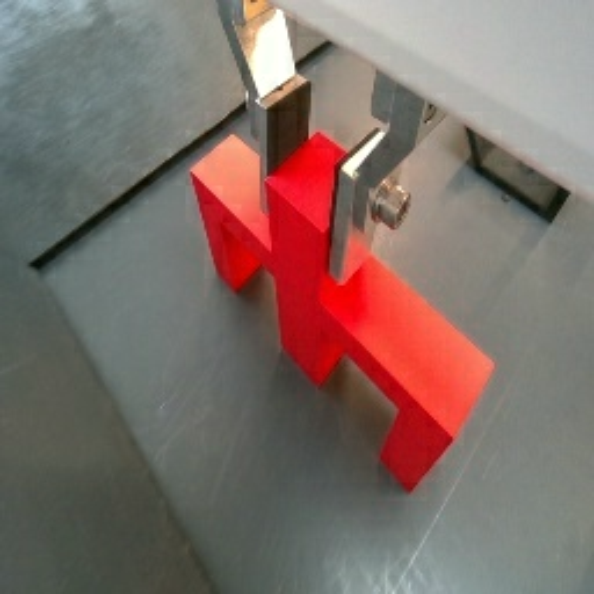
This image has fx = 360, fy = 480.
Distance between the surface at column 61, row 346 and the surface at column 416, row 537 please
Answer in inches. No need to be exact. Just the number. 8
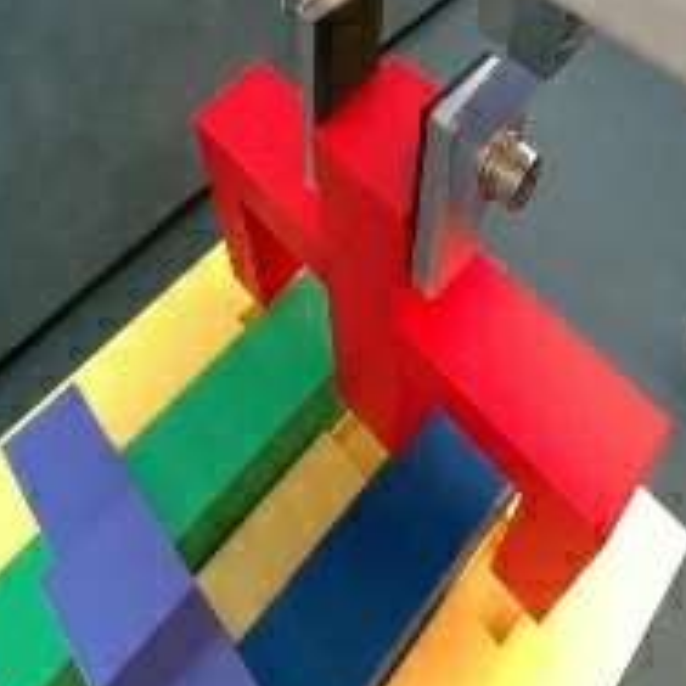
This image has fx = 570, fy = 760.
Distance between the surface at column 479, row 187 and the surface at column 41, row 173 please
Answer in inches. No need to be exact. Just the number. 12
